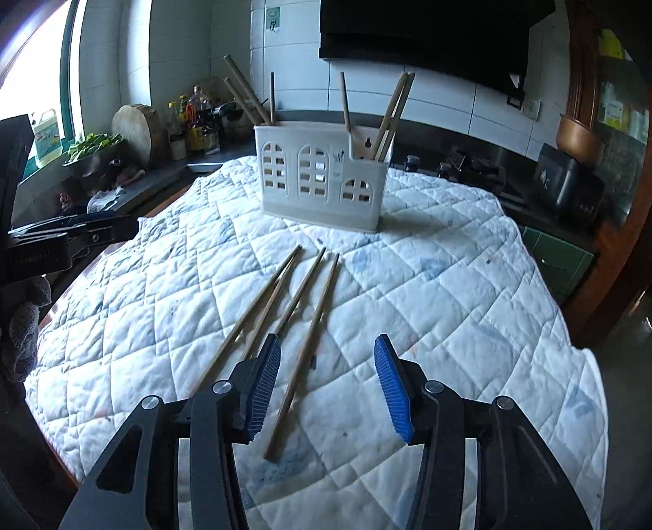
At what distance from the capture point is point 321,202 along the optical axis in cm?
34.8

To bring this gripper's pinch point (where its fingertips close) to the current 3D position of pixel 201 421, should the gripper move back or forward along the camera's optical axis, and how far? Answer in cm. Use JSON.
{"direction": "back", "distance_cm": 7.2}

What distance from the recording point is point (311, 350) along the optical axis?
216mm

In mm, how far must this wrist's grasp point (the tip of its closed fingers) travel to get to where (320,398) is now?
80

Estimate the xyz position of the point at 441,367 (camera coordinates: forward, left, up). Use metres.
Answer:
(0.202, -0.107, -0.083)

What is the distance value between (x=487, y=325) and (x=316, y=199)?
0.914ft

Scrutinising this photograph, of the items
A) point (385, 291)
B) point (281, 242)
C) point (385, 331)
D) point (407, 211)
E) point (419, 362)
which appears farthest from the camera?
point (407, 211)

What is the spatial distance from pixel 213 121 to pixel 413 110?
0.854 metres

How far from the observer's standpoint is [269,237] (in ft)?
1.122

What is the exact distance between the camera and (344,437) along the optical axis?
0.520 ft

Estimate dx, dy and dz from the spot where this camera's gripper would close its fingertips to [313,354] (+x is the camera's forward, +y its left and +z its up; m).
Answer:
(0.083, 0.011, -0.031)

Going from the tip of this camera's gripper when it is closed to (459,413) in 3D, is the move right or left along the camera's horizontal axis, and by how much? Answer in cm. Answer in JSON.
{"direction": "right", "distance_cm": 3.9}

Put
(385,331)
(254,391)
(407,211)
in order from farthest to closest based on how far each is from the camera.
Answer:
(407,211) > (385,331) > (254,391)

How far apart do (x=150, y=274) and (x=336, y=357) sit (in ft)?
0.876

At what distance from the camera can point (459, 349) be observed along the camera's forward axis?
0.713 ft

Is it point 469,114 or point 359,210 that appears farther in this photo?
point 469,114

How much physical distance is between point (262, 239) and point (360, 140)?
20.4 centimetres

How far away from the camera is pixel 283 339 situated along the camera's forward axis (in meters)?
0.222

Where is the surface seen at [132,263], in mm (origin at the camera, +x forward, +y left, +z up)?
(299, 293, 21)

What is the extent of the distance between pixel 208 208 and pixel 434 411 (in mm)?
462

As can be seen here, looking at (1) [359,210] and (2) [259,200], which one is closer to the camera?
(1) [359,210]

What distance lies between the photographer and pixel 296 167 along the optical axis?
0.323 meters

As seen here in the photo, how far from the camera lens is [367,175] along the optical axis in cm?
30.6

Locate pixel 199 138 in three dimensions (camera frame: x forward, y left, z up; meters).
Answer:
(0.789, 0.495, 0.546)

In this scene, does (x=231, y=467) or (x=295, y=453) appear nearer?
(x=231, y=467)

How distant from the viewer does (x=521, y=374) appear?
187 mm

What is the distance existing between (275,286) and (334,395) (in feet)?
0.448
